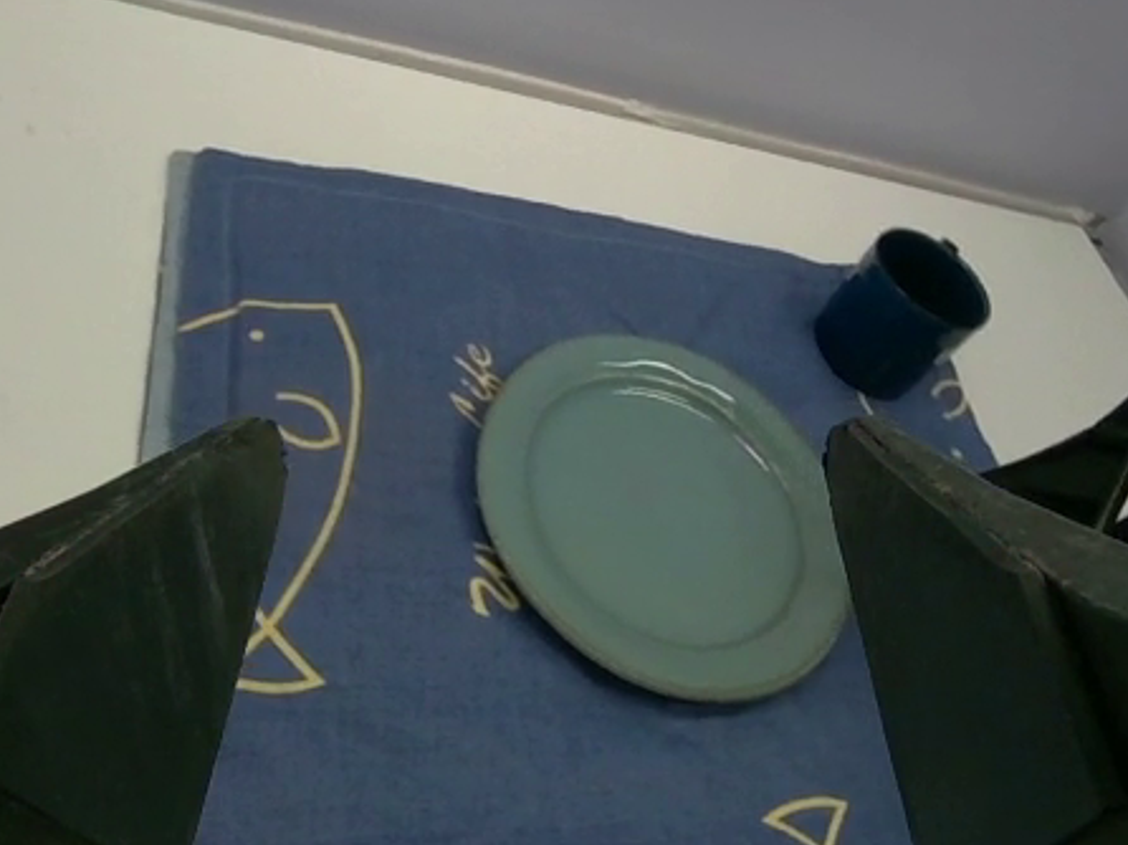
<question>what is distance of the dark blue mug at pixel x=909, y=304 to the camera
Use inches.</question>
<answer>24.6 inches</answer>
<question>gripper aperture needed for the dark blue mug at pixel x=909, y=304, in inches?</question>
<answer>3.1 inches</answer>
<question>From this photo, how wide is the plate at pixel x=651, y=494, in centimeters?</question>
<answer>21.5 centimeters</answer>
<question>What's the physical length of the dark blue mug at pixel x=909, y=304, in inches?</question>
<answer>4.6 inches</answer>
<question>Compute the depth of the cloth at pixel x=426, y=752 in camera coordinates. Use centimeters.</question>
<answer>40.7 centimeters</answer>
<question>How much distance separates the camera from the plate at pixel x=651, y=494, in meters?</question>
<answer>0.539 meters</answer>
